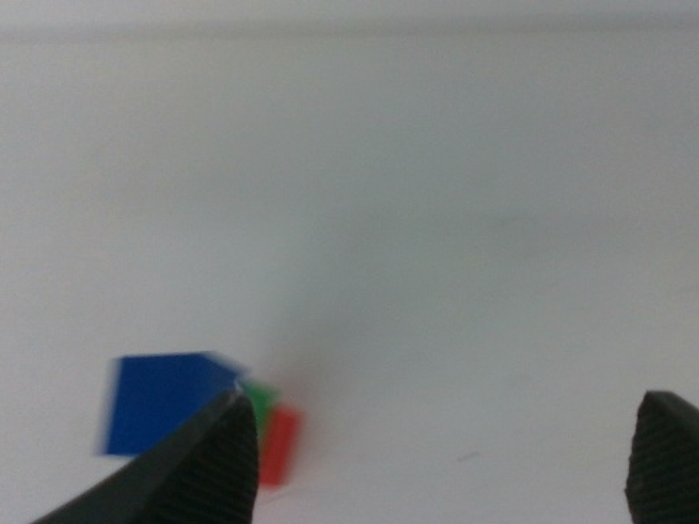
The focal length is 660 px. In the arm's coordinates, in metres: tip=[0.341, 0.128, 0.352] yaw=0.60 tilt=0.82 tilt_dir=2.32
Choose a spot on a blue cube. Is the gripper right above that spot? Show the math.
Blue cube: at (168, 384)
Where the gripper would land: below the picture
Gap right in the picture ~ -0.170 m
Gap up in the picture ~ 0.075 m
Picture right, in the arm's axes = (cos(yaw), sin(yaw)) = (cos(0.60), sin(0.60)) = (0.825, 0.565)
Picture up, in the arm's axes = (-sin(yaw), cos(yaw)) = (-0.565, 0.825)
Move = gap right * picture right + gap up * picture up = -0.170 * (0.825, 0.565) + 0.075 * (-0.565, 0.825) = (-0.183, -0.034) m
New position = tip + move = (0.341, 0.128) + (-0.183, -0.034) = (0.158, 0.094) m
Length of the move = sqrt((-0.183)**2 + (-0.034)**2) = 0.186 m
Lined up (within 0.02 m)? 0.186 >= 0.02, so no
